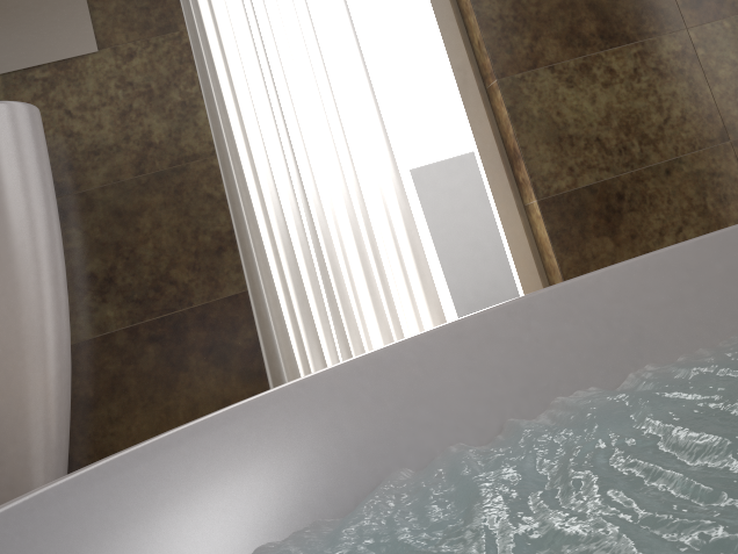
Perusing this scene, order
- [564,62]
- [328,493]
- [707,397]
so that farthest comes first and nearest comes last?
[564,62] > [328,493] > [707,397]

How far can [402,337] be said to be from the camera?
8.89ft

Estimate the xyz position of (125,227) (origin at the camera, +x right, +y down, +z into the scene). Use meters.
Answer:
(-0.62, -0.13, 2.66)

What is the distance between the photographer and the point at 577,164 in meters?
2.86

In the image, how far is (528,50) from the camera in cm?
286

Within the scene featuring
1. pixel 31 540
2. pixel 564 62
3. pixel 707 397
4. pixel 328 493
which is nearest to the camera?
pixel 31 540

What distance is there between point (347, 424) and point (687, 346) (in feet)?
1.55

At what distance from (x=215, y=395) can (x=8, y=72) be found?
3.22ft

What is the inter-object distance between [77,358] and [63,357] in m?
0.27

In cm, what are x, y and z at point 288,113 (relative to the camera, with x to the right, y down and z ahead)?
(-22, -43, 270)

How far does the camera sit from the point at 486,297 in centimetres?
546

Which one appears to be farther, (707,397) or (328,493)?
(328,493)

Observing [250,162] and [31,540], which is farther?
[250,162]

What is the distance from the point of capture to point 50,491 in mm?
949

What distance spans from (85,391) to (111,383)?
63mm

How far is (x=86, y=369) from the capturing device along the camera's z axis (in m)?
2.63

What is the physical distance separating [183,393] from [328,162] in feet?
2.19

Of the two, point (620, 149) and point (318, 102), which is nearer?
point (318, 102)

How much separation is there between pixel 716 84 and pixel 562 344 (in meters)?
1.88

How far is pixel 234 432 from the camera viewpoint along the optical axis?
113 cm

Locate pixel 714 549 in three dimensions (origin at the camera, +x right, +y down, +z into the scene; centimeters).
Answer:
(21, 16, 67)

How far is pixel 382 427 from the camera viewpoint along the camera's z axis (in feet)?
4.02

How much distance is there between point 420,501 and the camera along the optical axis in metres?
1.06
